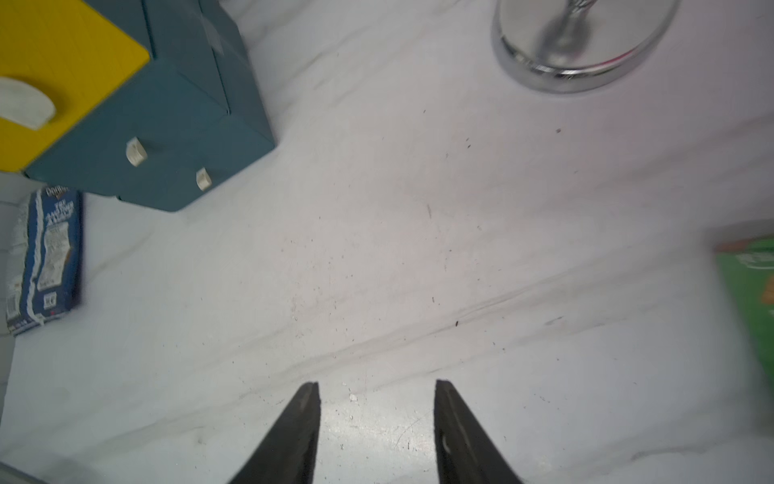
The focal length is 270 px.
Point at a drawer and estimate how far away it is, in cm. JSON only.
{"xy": [159, 109], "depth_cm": 24.7}
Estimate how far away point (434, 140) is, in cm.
29.5
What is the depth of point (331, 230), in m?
0.315
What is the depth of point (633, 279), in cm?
22.8
